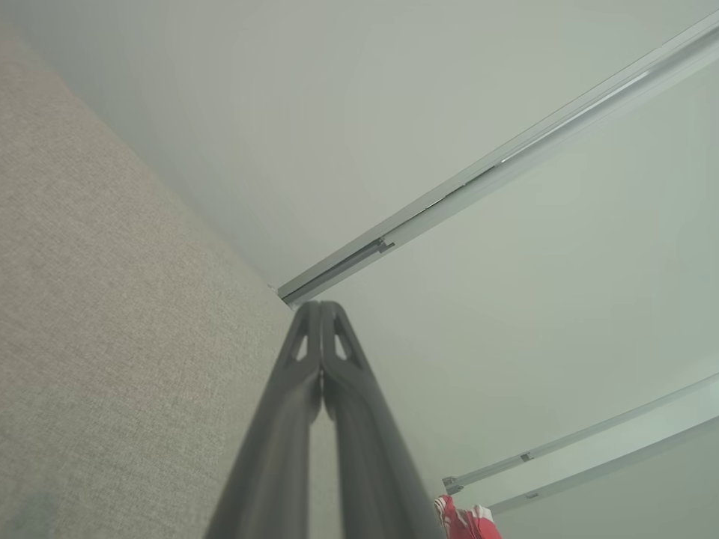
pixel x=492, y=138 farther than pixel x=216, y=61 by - 5.4 in
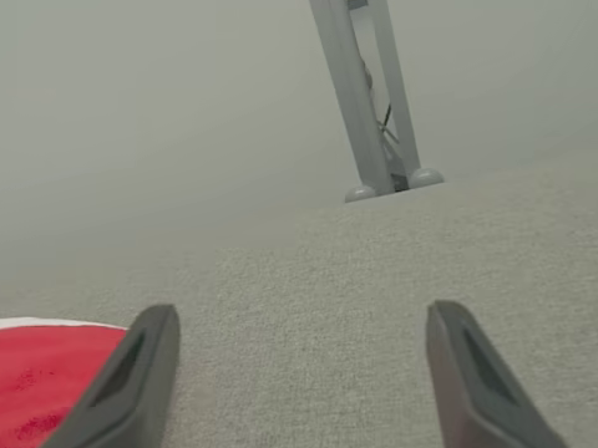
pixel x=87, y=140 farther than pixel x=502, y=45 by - 3.9 in
